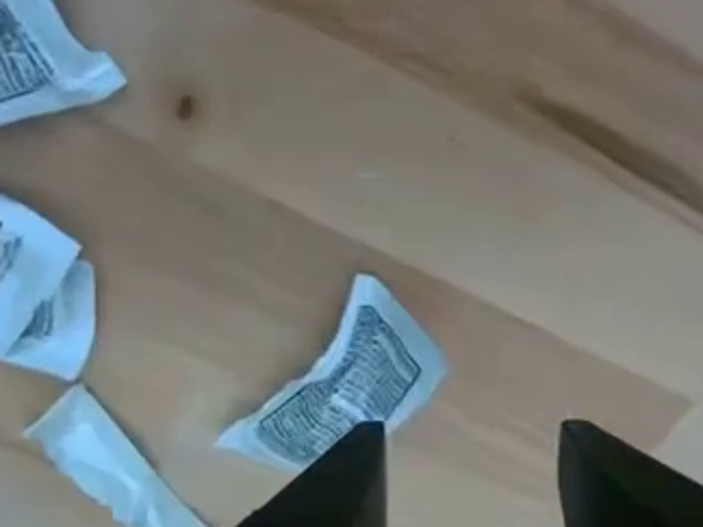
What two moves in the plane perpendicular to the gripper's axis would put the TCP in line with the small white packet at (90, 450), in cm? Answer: left 9.1 centimetres, then down 2.9 centimetres
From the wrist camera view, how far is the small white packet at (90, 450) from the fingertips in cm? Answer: 11.0 centimetres
